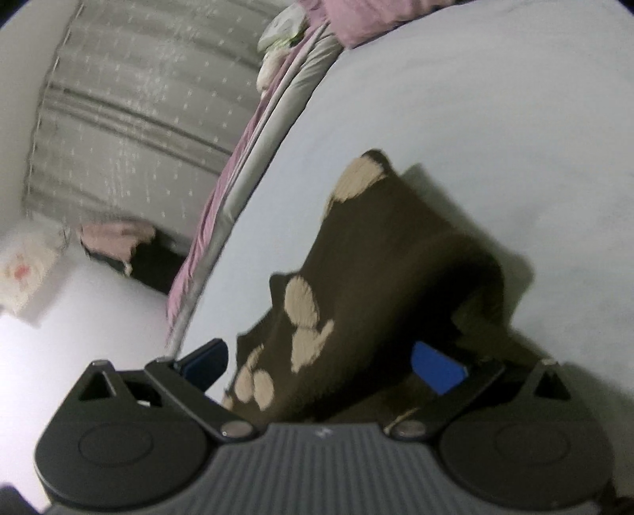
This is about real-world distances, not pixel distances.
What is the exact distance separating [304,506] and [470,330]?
10.2cm

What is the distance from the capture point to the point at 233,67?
1764mm

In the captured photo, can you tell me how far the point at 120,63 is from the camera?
1.470m

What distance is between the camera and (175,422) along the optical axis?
0.175 ft

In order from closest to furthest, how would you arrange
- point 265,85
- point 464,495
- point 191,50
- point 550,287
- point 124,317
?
1. point 464,495
2. point 550,287
3. point 265,85
4. point 191,50
5. point 124,317

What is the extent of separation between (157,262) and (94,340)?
92.6 cm

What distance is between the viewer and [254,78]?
1.847 metres

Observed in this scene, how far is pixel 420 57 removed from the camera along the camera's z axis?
263 millimetres

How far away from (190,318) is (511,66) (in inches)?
53.99

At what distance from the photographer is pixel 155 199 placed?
7.299 ft

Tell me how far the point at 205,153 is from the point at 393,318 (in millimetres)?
2429

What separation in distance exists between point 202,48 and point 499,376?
252.2 centimetres

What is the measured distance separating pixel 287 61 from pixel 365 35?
0.406m

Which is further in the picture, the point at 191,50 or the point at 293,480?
the point at 191,50

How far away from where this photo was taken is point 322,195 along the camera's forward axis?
364mm

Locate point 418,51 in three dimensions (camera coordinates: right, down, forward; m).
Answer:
(0.116, -0.271, 0.272)

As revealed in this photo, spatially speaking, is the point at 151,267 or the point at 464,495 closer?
the point at 464,495

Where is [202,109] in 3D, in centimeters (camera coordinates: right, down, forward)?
(-94.7, -127.6, 189.9)

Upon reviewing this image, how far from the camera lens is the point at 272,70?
32.53 inches

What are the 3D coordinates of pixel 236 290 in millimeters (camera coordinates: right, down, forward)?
(-180, 38, 590)

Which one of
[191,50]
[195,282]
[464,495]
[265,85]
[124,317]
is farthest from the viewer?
[124,317]

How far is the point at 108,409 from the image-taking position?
0.169 feet

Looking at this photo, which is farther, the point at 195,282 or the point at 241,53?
the point at 241,53
